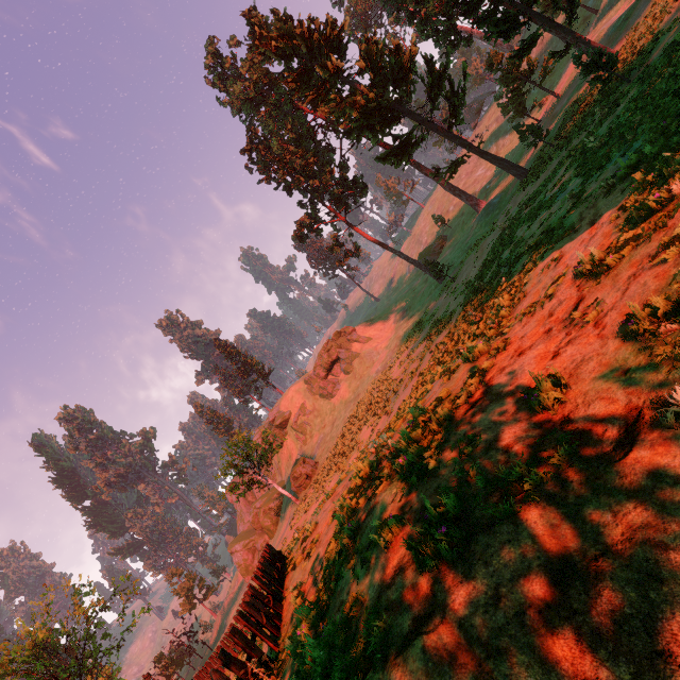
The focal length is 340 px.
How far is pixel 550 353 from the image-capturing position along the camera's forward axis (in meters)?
6.46

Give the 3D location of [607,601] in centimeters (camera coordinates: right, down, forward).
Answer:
(208, 204, 264)

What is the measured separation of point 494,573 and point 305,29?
44954 mm

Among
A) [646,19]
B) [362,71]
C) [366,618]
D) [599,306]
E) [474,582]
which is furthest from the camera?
[362,71]

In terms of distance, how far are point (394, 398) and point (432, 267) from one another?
48.1 ft

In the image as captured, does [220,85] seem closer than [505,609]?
No

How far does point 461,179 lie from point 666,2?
4098 centimetres

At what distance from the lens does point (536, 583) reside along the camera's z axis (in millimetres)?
3051

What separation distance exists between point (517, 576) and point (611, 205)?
1098cm

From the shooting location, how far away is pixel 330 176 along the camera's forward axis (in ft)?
142

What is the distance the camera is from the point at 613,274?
6773 millimetres

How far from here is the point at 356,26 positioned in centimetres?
6906

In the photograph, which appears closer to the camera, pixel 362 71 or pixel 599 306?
pixel 599 306

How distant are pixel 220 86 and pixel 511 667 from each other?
59886 millimetres

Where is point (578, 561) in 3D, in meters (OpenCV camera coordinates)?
(2.11, 1.96, 3.00)

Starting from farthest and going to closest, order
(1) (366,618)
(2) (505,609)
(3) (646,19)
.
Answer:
1. (3) (646,19)
2. (1) (366,618)
3. (2) (505,609)

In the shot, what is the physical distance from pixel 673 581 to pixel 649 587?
0.51 ft

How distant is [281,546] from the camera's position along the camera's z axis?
3244cm

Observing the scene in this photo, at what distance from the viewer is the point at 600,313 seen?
6117 mm

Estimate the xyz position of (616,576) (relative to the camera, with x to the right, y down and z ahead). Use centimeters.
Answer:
(224, 191, 275)

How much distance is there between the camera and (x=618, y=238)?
767cm

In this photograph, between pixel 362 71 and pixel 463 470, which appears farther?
pixel 362 71

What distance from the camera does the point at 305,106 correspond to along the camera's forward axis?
4512cm
